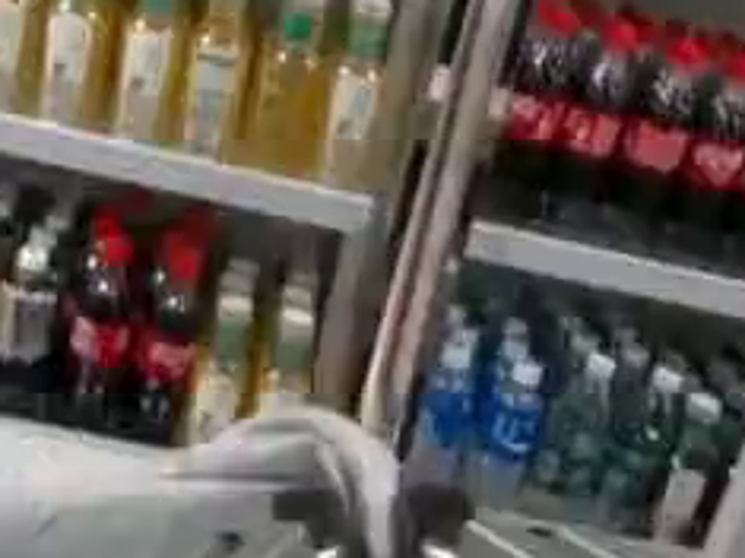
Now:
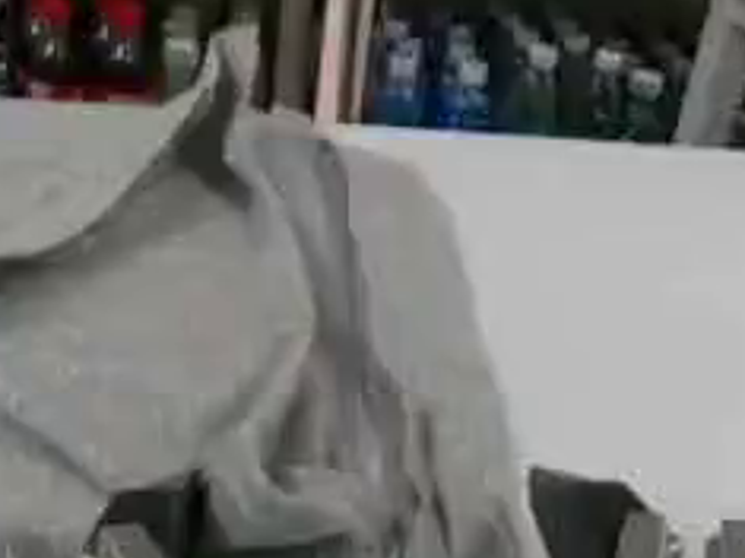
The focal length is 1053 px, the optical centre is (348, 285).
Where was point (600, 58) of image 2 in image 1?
[659, 376]
